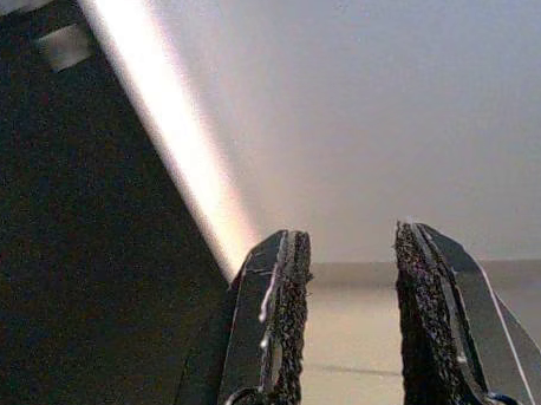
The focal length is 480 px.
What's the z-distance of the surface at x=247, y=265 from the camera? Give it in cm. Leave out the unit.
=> 8.8
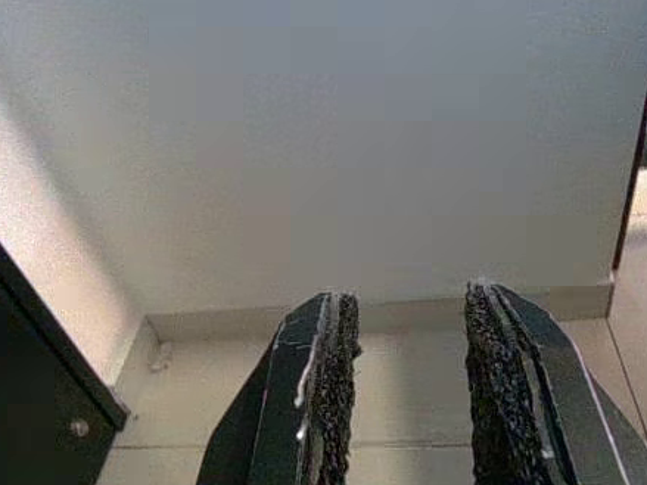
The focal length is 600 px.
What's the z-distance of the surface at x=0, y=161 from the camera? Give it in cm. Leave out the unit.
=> 88.5
